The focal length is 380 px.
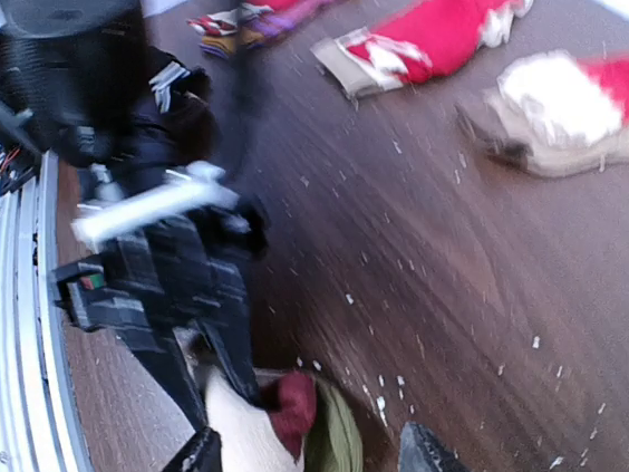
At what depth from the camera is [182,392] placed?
0.483ft

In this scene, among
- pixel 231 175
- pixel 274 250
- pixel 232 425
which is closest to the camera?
pixel 232 425

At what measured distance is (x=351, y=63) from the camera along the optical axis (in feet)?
1.01

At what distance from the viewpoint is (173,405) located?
0.648ft

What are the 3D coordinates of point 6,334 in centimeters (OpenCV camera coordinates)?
(-26.8, 8.4, 24.6)

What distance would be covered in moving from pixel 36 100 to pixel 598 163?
333 mm

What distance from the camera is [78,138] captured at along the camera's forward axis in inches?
5.66

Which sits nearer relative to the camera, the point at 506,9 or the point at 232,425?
the point at 232,425

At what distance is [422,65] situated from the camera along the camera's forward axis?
11.17 inches

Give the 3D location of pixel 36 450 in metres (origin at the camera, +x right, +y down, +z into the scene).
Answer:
(-0.199, 0.153, 0.190)

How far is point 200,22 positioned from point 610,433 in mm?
525

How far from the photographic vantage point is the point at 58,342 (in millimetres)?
235

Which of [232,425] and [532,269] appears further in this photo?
[532,269]

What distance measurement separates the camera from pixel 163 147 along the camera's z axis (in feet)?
0.58

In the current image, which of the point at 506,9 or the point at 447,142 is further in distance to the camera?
the point at 506,9

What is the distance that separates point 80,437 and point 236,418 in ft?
0.46

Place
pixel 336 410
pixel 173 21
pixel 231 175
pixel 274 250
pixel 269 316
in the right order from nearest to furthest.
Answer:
pixel 336 410 → pixel 269 316 → pixel 274 250 → pixel 231 175 → pixel 173 21

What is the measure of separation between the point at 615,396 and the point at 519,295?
8.5 centimetres

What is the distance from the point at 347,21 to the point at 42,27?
352 mm

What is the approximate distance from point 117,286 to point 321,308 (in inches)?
4.61

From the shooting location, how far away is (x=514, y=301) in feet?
0.63

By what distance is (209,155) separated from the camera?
30.0 centimetres

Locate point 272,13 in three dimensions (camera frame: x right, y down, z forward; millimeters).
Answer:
(-48, -261, 392)
